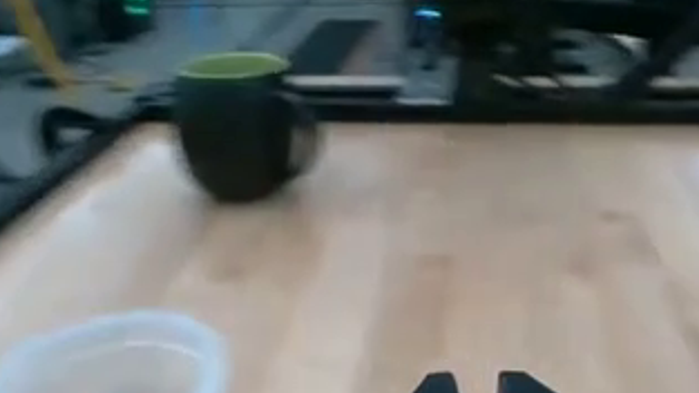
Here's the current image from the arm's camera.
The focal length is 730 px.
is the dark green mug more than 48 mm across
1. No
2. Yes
2
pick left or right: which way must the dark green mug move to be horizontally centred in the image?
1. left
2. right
2
